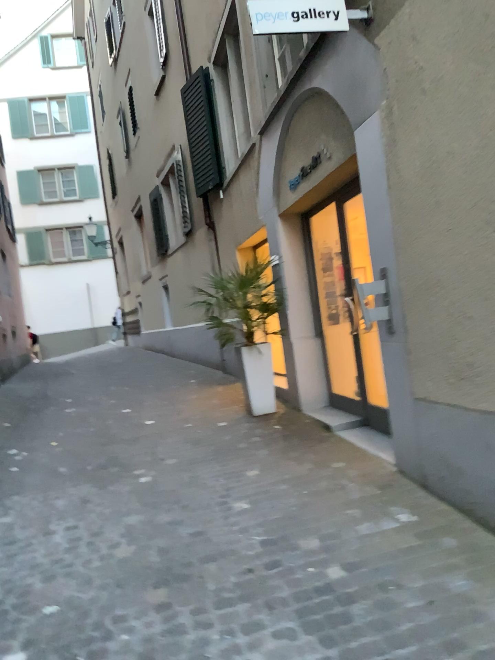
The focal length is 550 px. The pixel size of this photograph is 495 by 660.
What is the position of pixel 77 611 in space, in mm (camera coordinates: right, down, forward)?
(-718, 1224, 2332)

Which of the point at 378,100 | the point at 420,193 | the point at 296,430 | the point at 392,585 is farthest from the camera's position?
the point at 296,430

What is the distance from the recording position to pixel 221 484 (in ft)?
11.9

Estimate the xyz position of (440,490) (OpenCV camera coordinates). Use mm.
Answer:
(1035, 889, 2922)

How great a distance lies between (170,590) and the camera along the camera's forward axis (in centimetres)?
241

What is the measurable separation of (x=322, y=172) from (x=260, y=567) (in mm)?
2735

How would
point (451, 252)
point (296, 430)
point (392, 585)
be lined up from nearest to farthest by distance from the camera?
1. point (392, 585)
2. point (451, 252)
3. point (296, 430)

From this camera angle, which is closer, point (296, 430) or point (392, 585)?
point (392, 585)

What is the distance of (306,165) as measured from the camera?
4414mm

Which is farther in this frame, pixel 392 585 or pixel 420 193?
pixel 420 193

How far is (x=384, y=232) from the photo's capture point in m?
3.27

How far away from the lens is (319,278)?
16.0 feet

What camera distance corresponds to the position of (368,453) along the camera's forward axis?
397cm

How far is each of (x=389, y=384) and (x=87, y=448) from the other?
2.87 meters

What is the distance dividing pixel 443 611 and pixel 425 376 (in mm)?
1228

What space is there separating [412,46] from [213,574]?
2.71 meters

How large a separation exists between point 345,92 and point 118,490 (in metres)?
3.02

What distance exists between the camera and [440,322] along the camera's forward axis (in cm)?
275

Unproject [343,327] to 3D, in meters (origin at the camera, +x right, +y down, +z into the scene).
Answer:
(0.83, 0.04, 4.75)

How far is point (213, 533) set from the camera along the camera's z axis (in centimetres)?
291

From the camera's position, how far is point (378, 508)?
3014mm

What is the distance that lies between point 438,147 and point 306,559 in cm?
202

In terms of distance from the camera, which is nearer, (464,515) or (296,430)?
(464,515)
